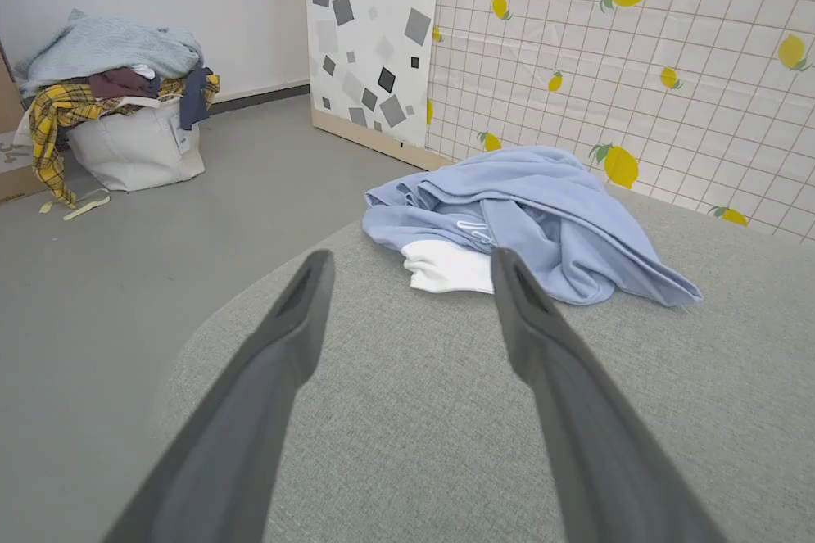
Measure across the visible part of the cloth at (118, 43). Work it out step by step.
Physical span ≈ 40.6 cm
Opposite edges: (34, 55), (192, 34)
Span in pixels = √((192 − 34)² + (55 − 34)²) = 159 px
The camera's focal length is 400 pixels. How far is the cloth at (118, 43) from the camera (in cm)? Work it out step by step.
Distance from the camera = focal length × physical span / span in pixels = 400 × 40.6 / 159 = 102.1 cm
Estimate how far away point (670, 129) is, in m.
0.86
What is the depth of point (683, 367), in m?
0.26
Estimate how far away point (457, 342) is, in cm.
27.8
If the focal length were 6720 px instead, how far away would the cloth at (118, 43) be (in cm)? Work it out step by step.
Distance from the camera = focal length × physical span / span in pixels = 6720 × 40.6 / 159 = 1715.9 cm
